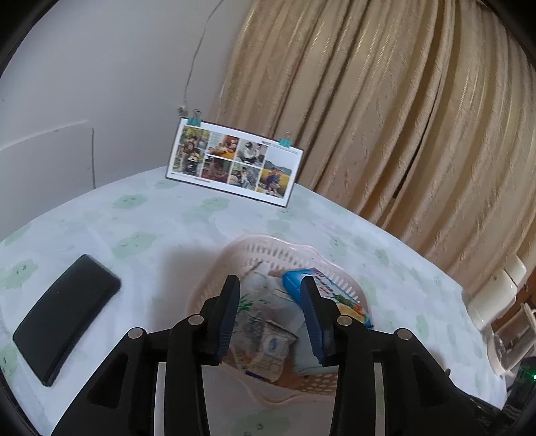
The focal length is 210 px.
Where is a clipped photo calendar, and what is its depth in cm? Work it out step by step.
Location: (231, 161)
Edge pixels: (227, 192), (242, 131)
Size in the image = sqrt((242 - 227)^2 + (192 - 131)^2) = 63 px
Real size ≈ 13.9 cm
Depth = focal length * real size / size in the image = 210 * 13.9 / 63 = 46.3 cm
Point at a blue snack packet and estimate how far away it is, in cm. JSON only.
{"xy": [295, 282], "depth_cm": 18.3}
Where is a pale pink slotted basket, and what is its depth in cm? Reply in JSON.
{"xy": [268, 250], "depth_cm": 24.0}
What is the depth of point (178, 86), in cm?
73.5
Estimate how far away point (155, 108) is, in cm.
71.1
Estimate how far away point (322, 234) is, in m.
0.438
